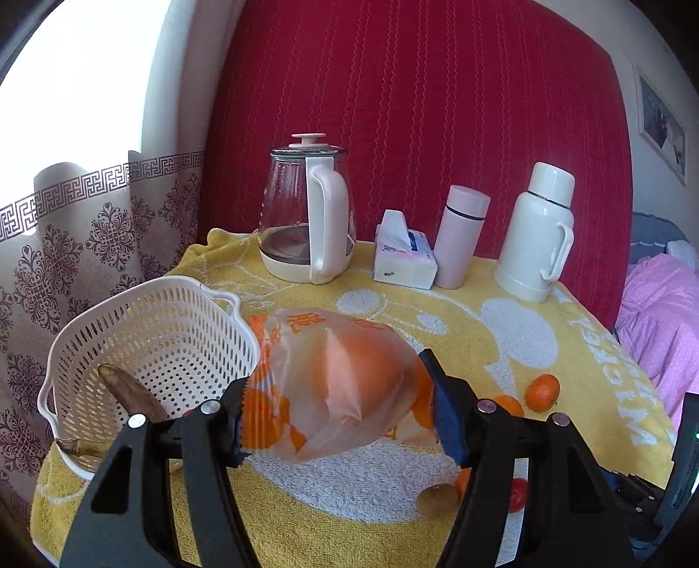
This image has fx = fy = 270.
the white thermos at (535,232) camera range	36.7 centimetres.
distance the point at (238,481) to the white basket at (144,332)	16.4 centimetres.
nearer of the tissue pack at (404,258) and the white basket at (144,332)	The white basket.
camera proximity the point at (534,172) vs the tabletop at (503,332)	The tabletop at (503,332).
